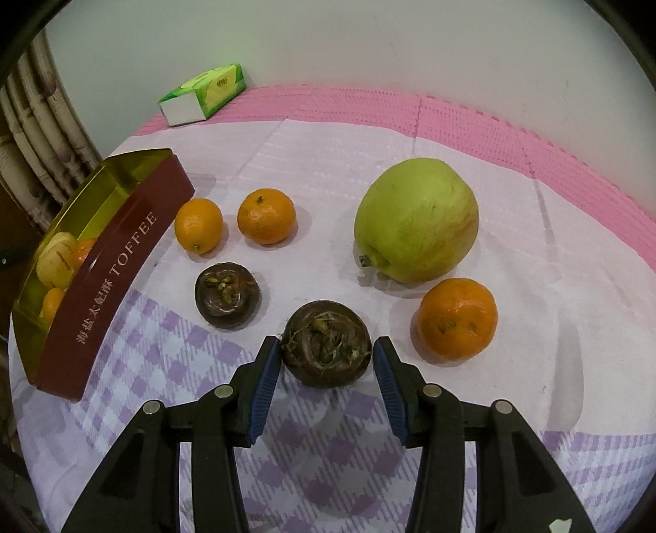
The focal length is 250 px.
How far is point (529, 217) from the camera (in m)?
0.164
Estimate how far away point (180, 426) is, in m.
0.061
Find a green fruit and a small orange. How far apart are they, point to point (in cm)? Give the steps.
Green fruit: at (417, 215), depth ~ 10.2 cm
Small orange: at (267, 213), depth ~ 14.5 cm
Offset across the image ~ 7.6 cm
Depth offset = 14.5 - 10.2 = 4.3 cm
Straight-line distance = sqrt(offset across the image**2 + depth offset**2) = sqrt(7.6**2 + 4.3**2) = 8.7 cm
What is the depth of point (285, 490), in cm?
9.1
